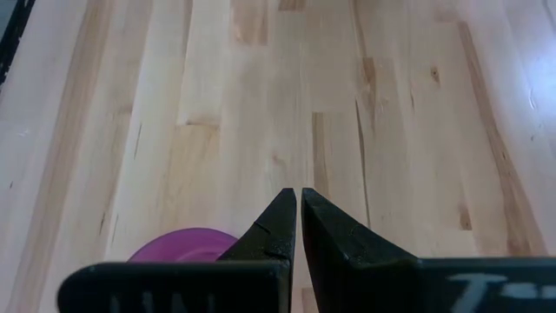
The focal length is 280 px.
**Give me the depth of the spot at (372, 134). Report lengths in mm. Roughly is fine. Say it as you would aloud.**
Two hundred sixty-six millimetres

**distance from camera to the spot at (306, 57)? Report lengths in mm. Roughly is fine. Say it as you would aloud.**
Two hundred ninety-five millimetres

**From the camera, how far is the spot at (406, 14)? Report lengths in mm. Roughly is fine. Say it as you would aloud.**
Three hundred twelve millimetres

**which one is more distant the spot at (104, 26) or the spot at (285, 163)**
The spot at (104, 26)

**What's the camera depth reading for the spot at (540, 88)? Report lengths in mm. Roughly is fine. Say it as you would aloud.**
Two hundred seventy-eight millimetres

